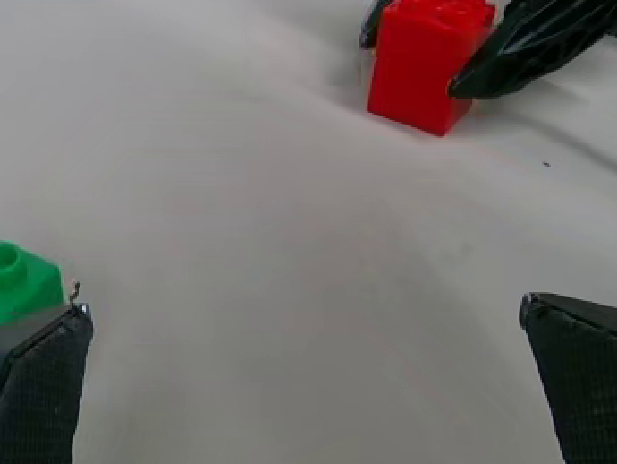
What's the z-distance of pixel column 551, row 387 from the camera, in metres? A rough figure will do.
0.10 m or so.
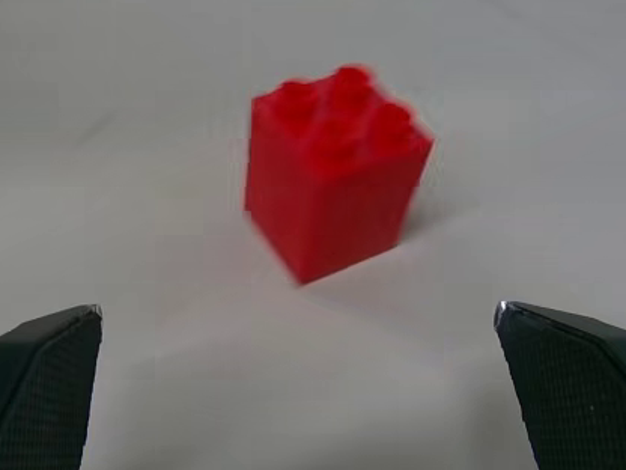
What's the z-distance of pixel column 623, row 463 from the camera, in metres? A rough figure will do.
0.07 m or so.
